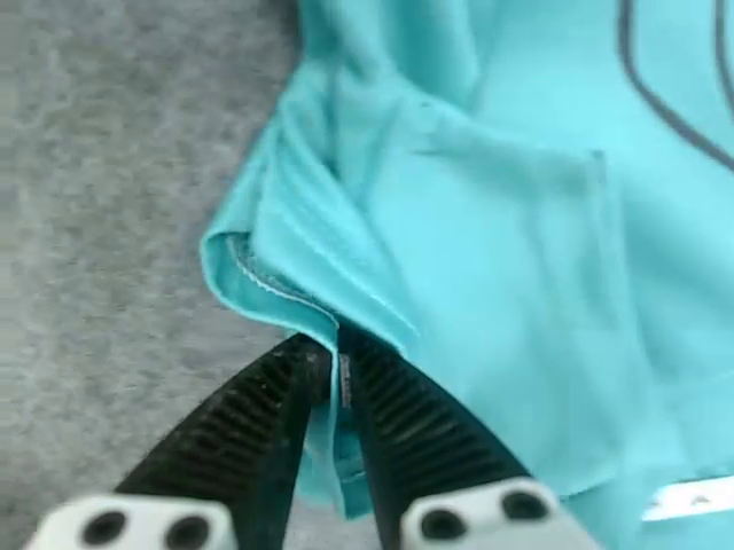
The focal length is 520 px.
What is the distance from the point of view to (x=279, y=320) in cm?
13.2

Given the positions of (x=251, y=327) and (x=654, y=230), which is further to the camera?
(x=251, y=327)

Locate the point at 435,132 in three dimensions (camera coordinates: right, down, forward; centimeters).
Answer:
(1.8, -3.3, 12.8)

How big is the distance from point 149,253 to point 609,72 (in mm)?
127

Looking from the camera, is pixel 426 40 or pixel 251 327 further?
pixel 251 327

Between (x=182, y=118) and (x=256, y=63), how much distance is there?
0.076ft

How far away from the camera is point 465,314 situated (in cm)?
14.7

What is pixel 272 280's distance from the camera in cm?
13.5

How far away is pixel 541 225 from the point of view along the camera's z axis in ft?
0.454

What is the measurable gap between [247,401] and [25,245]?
0.087 metres

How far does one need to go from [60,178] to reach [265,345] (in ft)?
0.237

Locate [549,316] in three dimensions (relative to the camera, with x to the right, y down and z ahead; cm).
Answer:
(5.4, 1.4, 14.8)

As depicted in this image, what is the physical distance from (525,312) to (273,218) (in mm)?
75

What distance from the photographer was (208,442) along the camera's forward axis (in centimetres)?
9.1

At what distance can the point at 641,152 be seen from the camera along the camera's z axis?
0.425 ft

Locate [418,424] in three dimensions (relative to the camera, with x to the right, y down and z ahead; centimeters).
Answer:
(1.1, 2.9, 9.7)

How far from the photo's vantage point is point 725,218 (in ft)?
0.434

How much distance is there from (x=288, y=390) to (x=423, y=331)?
5.2 cm

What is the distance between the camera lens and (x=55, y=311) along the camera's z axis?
0.501 feet

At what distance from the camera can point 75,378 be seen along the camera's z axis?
163 mm
